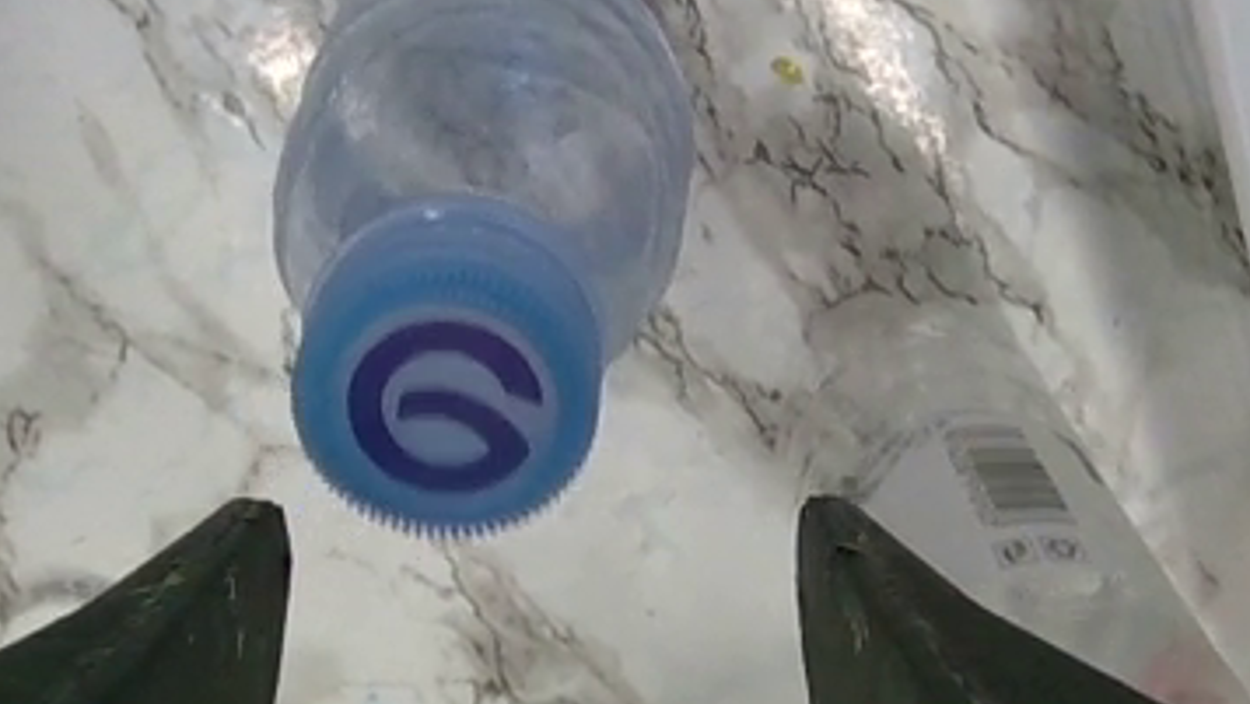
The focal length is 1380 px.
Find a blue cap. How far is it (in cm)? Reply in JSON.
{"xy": [449, 352], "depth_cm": 13.2}
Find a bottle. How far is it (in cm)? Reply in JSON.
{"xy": [488, 159], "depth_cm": 16.5}
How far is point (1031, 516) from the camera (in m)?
0.235
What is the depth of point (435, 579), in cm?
35.4
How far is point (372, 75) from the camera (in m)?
0.174
